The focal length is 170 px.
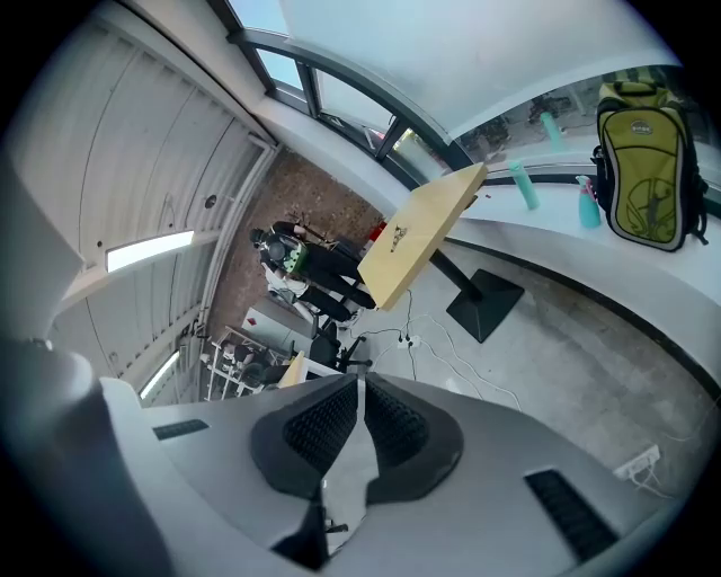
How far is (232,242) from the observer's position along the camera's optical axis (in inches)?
110.57

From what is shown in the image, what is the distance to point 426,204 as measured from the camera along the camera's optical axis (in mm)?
657

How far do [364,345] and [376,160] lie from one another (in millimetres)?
2104

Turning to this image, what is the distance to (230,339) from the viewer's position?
354.7cm

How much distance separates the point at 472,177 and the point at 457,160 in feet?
2.299

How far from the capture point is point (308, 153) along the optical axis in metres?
2.042

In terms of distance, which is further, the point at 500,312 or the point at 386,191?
the point at 386,191

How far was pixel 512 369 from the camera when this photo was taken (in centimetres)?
62.8

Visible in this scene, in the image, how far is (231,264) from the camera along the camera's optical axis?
9.723 ft

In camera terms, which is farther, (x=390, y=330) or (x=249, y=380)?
(x=390, y=330)

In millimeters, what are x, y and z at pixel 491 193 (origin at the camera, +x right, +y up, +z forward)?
(796, 586, 810)

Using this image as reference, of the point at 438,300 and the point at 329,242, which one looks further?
the point at 329,242

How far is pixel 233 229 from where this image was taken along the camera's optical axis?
2572mm

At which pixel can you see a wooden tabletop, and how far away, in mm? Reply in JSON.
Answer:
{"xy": [419, 232], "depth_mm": 576}

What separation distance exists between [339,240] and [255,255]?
1.700 m

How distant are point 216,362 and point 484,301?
5119 mm

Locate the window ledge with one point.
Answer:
(676, 264)

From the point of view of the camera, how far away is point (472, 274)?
1.145 m

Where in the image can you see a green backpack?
(649, 159)

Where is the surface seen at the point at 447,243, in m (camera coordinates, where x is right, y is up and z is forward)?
(0.873, 0.456, 1.585)
